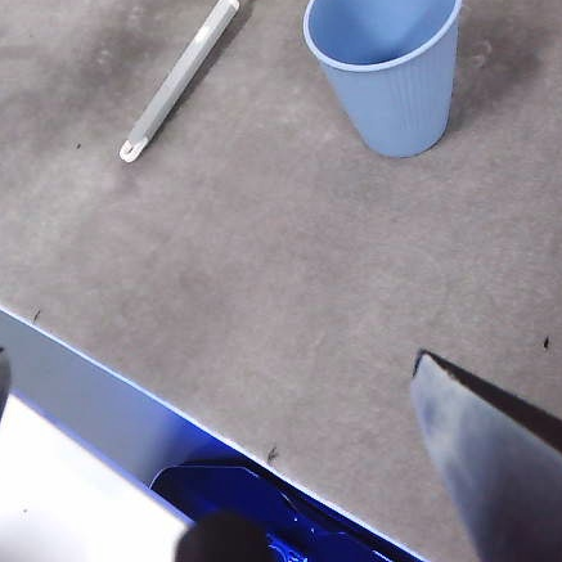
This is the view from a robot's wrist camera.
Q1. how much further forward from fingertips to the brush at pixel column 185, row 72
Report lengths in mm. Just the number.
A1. 385

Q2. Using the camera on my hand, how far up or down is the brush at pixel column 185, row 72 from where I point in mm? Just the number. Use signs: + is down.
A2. -37

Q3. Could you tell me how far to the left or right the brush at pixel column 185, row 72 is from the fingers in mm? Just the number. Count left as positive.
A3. 23

